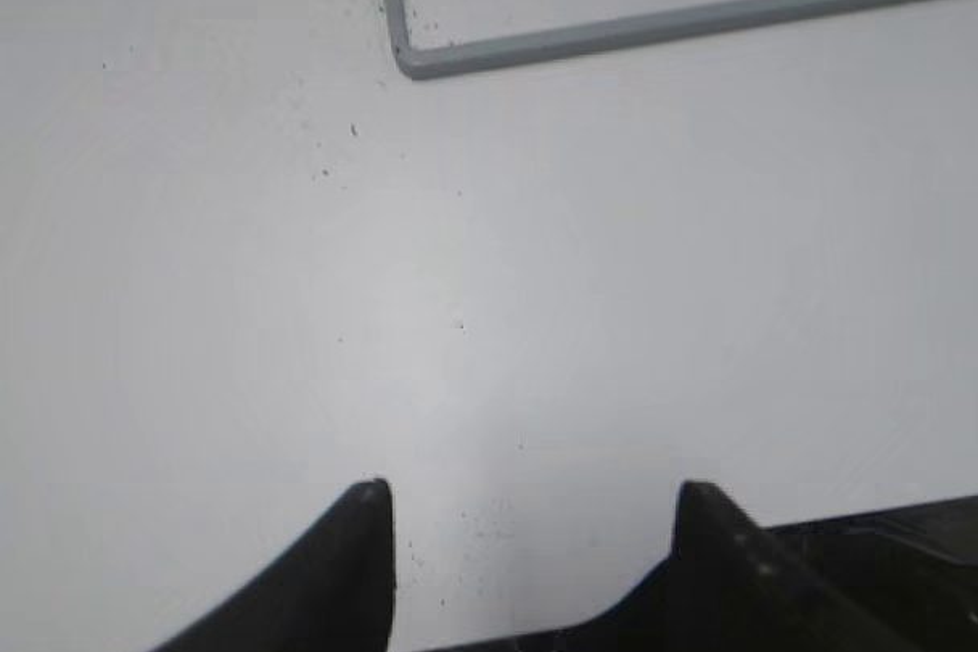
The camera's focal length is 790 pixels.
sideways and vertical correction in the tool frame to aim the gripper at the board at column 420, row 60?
left 4.6 centimeters, up 6.2 centimeters
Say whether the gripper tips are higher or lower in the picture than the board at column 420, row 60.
lower
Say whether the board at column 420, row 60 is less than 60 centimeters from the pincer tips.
yes
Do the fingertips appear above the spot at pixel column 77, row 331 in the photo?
no
